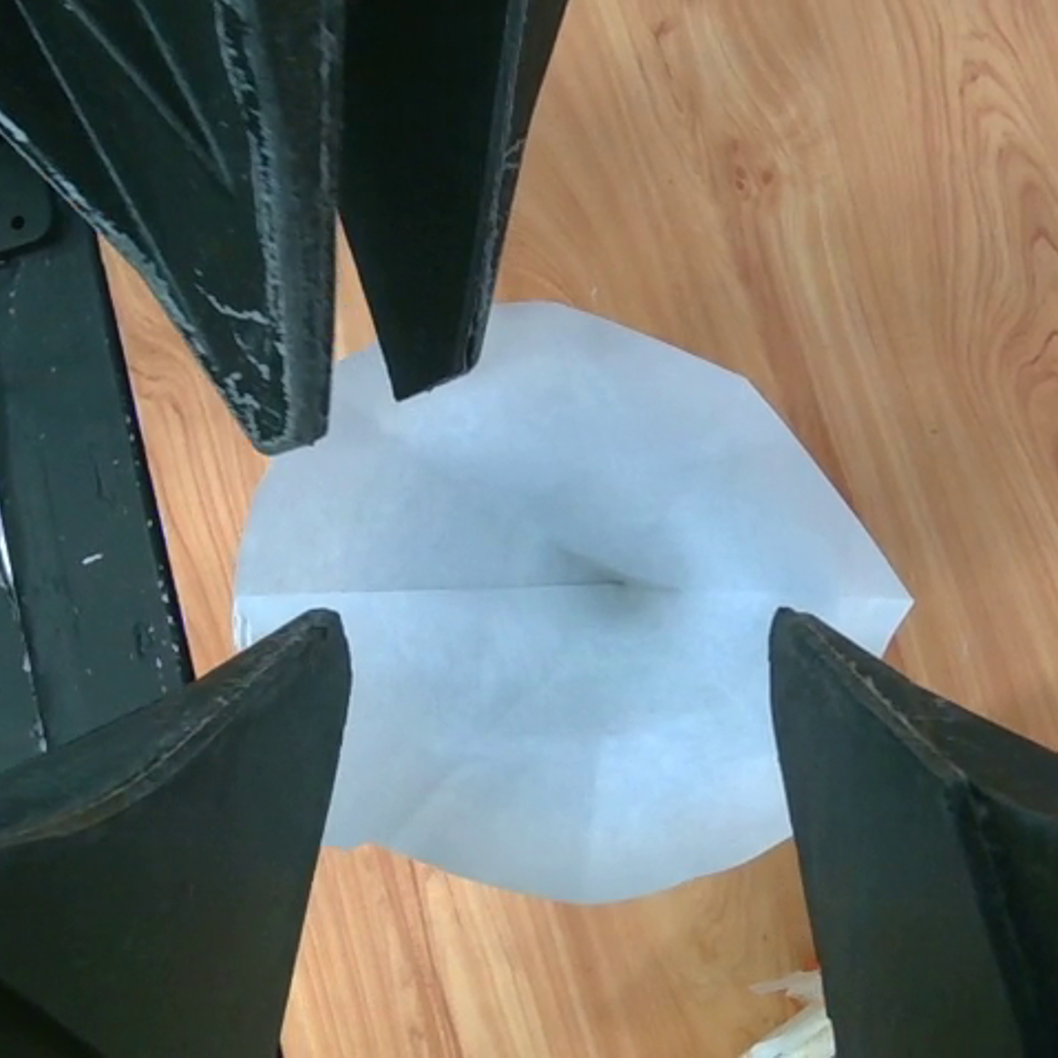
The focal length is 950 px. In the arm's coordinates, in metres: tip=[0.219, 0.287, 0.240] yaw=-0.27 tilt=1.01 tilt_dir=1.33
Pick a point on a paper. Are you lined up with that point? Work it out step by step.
Paper: pixel (526, 681)
Spot straight below the gripper: (580, 644)
Offset right in the picture ≈ -0.004 m
Offset up in the picture ≈ -0.008 m
Picture right, in the arm's axes = (cos(yaw), sin(yaw)) = (cos(-0.27), sin(-0.27)) = (0.964, -0.267)
Picture up, in the arm's axes = (-sin(yaw), cos(yaw)) = (0.267, 0.964)
Move = offset right × picture right + offset up × picture up = -0.004 × (0.964, -0.267) + (-0.008) × (0.267, 0.964) = (-0.006, -0.007) m
Goal = tip + move = (0.219, 0.287) + (-0.006, -0.007) = (0.213, 0.280) m
Length of the move = √((-0.006)² + (-0.007)²) = 0.009 m
Lined up (within 0.02 m)? 0.009 < 0.02, so yes
